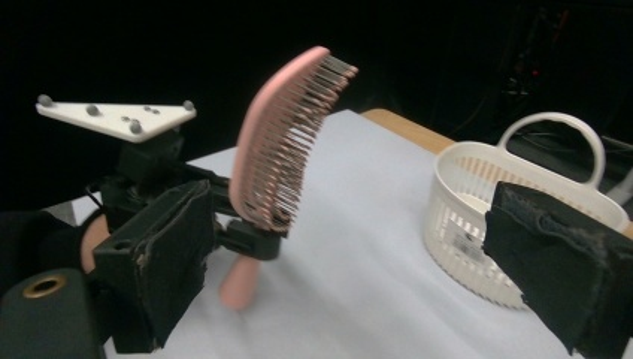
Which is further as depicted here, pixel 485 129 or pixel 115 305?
pixel 485 129

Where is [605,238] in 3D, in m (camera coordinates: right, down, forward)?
(0.057, 0.012, 0.063)

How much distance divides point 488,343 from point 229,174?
1.263 feet

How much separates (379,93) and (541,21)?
34.77 inches

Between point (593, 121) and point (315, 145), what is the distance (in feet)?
4.930

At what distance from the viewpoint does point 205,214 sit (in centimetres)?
8.5

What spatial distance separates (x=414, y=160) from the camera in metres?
0.521

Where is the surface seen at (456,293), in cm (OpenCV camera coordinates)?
(14.1, 11.6, 32.6)

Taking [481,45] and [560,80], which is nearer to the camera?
[481,45]

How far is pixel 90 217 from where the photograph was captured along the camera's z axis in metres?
0.242

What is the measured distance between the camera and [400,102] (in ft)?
5.424

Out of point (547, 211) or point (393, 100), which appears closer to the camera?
point (547, 211)

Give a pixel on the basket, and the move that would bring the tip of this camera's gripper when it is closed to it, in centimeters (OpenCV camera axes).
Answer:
(476, 195), offset (18.7, 1.3, 28.1)

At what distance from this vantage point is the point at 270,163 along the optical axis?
20.1 cm

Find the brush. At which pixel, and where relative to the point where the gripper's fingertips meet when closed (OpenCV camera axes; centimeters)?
(279, 150), offset (-3.1, -2.4, 8.7)

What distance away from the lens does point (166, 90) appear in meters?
1.100

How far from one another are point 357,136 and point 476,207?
0.827 feet

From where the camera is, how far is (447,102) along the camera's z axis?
1.537m

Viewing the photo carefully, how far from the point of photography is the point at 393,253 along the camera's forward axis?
0.369m
